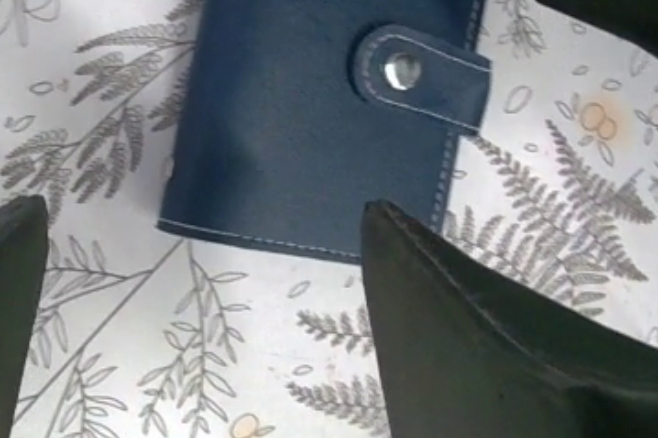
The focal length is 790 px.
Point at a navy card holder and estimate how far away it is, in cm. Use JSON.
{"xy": [339, 72], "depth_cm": 20.4}
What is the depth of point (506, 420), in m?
0.076
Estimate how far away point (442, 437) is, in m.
0.097
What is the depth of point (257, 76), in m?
0.200
